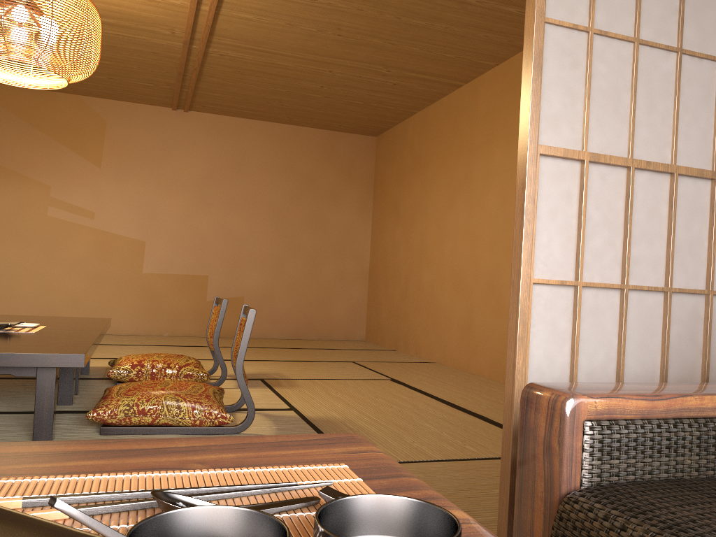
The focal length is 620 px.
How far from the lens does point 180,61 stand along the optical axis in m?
5.24

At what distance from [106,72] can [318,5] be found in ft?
8.58

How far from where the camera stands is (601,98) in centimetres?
311

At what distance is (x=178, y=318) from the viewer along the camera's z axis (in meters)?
6.85

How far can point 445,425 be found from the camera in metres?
3.09

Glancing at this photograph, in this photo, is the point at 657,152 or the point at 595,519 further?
the point at 657,152

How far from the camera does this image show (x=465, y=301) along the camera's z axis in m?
5.27

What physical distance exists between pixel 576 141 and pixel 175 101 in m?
4.74

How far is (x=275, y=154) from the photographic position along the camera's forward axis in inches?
283

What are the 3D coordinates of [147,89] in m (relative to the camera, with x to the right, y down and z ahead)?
(-2.09, -1.90, 6.15)

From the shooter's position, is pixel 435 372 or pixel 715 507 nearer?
pixel 715 507

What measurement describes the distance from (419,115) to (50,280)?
4187mm

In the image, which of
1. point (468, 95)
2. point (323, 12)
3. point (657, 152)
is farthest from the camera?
point (468, 95)

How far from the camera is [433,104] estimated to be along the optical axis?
6078 millimetres

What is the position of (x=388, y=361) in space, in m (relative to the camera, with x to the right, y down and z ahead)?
(0.27, 0.73, 5.58)

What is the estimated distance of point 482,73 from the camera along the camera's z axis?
5.17 meters

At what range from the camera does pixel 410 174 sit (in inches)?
257

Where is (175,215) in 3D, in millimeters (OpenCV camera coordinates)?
(-2005, -718, 6823)

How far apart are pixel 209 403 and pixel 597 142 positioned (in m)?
2.12

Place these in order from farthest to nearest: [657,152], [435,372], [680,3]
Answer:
[435,372] > [657,152] > [680,3]

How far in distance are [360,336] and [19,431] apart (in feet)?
17.1

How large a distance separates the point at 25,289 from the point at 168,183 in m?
1.82

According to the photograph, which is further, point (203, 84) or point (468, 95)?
point (203, 84)
